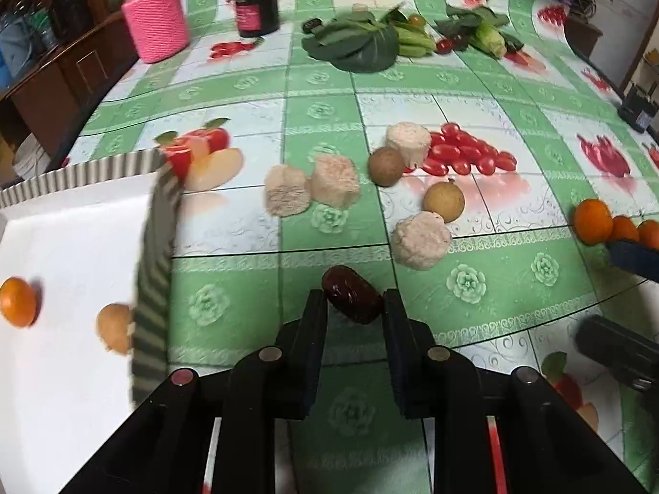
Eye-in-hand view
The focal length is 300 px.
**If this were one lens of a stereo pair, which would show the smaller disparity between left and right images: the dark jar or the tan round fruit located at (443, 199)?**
the dark jar

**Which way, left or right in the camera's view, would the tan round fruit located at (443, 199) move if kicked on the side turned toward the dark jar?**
right

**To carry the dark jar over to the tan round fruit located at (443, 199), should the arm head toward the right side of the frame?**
yes

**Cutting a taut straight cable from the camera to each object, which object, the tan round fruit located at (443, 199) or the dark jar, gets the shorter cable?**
the tan round fruit

